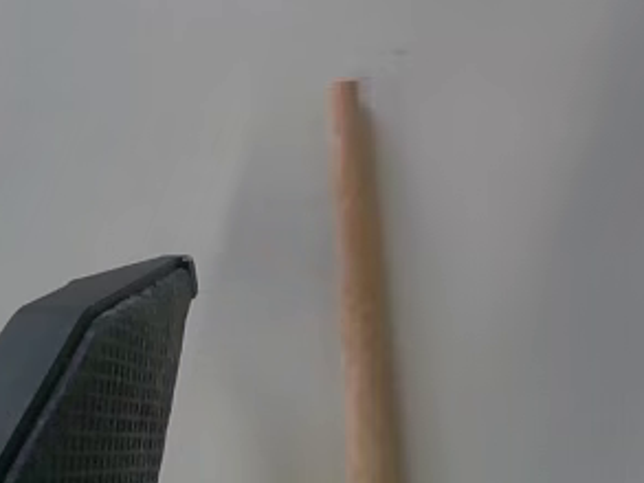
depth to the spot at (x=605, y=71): 13.4 cm
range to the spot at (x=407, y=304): 13.1 cm
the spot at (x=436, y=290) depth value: 13.1 cm
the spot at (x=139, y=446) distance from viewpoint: 8.6 cm
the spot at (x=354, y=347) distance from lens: 13.0 cm
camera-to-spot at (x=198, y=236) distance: 13.4 cm
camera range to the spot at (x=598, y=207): 13.1 cm
